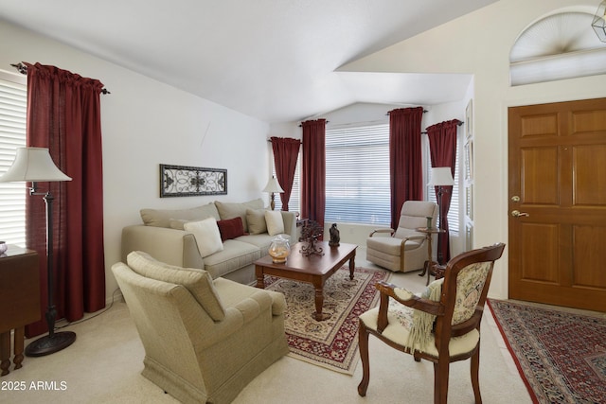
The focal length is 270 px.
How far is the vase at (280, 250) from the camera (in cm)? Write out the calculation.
Opposite edges: (279, 234), (279, 263)
Real size ≈ 30.4 cm
Size in pixels = 263 - 234 = 29 px
Distance = focal length * real size / size in pixels = 270 * 30.4 / 29 = 283.0 cm
